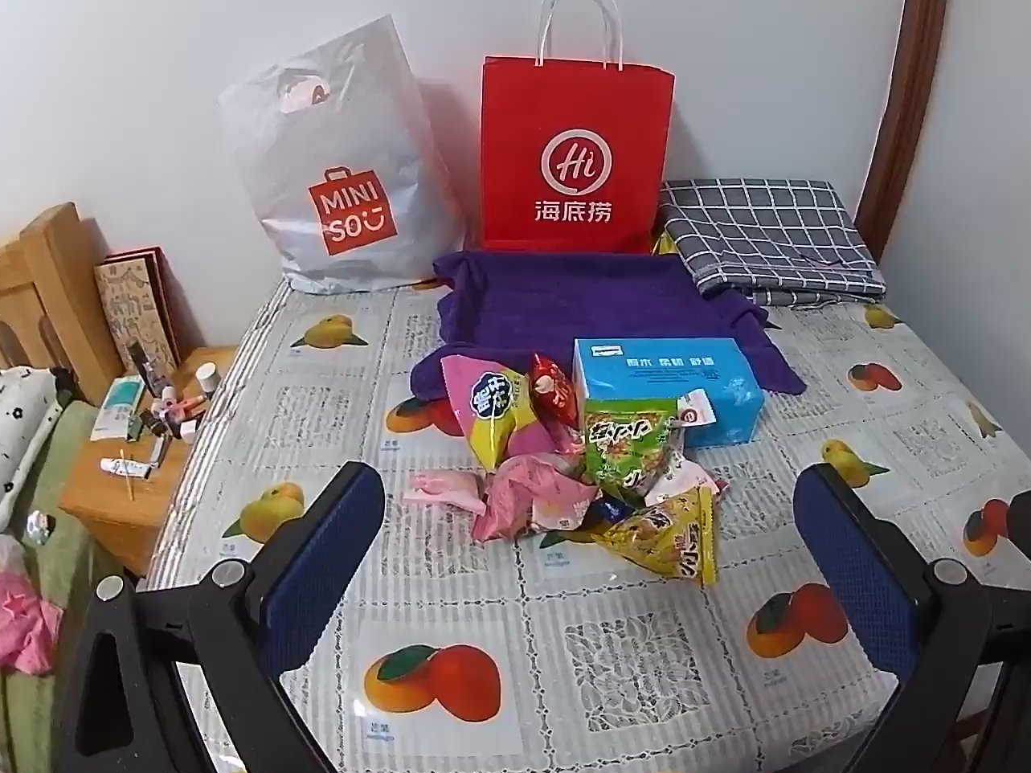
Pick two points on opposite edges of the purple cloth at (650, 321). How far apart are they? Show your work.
True size ~ 35.2 cm
Edge pixels: (440, 325), (764, 320)
Size in the image = sqrt((764 - 440)**2 + (325 - 320)**2) = 324 px
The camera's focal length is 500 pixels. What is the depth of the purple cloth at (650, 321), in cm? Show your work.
Distance = focal length * true size / size in the image = 500 * 35.2 / 324 = 54.3 cm
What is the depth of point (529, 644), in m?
0.26
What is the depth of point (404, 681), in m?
0.22
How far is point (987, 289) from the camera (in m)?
0.59
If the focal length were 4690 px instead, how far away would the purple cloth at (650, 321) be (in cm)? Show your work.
Distance = focal length * true size / size in the image = 4690 * 35.2 / 324 = 509.5 cm
